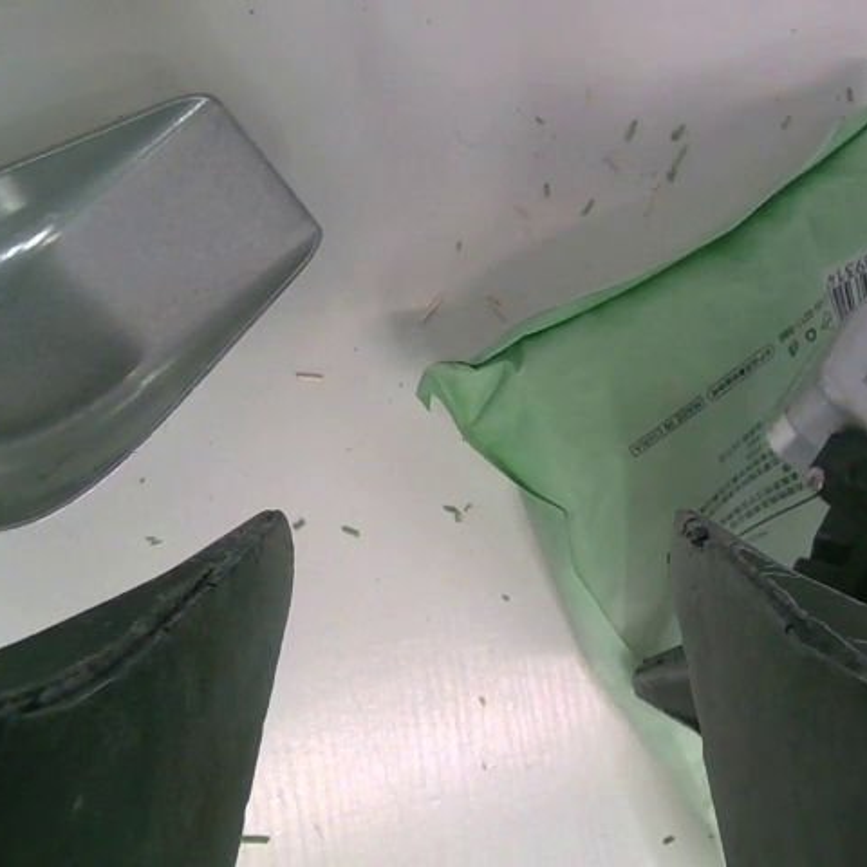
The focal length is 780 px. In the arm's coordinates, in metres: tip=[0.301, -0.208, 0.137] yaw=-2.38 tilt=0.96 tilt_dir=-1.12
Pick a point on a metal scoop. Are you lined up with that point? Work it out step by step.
Metal scoop: at (2, 329)
Going straight down, the gripper lands at: (333, 493)
Offset right in the image ≈ -0.097 m
Offset up in the image ≈ 0.050 m
Image right, in the arm's axes = (cos(yaw), sin(yaw)) = (cos(-2.38), sin(-2.38)) = (-0.724, -0.690)
Image up, in the arm's axes = (-sin(yaw), cos(yaw)) = (0.690, -0.724)
Move = offset right * image right + offset up * image up = -0.097 * (-0.724, -0.690) + 0.050 * (0.690, -0.724) = (0.105, 0.031) m
New position = tip + move = (0.301, -0.208) + (0.105, 0.031) = (0.406, -0.177) m
Length of the move = sqrt(0.105^2 + 0.031^2) = 0.109 m
Lined up (within 0.02 m)? 0.109 >= 0.02, so no
